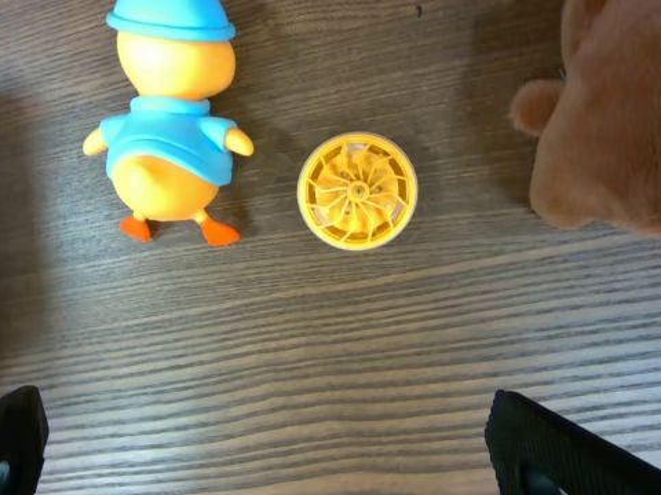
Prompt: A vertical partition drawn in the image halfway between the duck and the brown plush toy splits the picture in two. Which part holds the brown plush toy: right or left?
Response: right

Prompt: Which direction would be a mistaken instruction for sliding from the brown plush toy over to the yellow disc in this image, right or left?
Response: right

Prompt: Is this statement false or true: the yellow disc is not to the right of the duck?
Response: false

